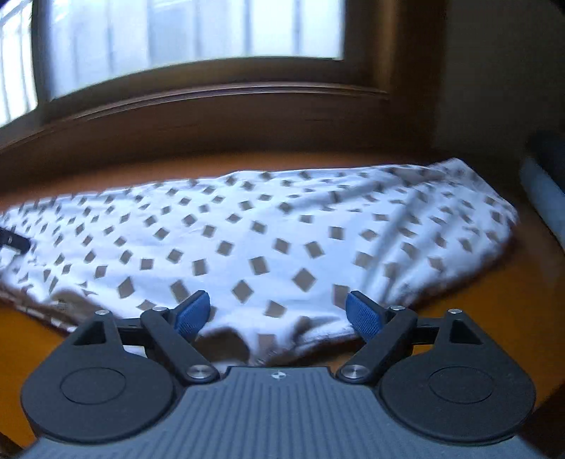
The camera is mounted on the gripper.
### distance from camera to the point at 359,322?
Roughly 4.3 inches

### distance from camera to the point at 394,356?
Roughly 2.6 inches

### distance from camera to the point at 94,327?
Roughly 2.7 inches

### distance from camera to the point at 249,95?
Roughly 14.5 inches

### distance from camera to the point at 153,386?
Roughly 1.8 inches

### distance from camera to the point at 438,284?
Roughly 6.8 inches

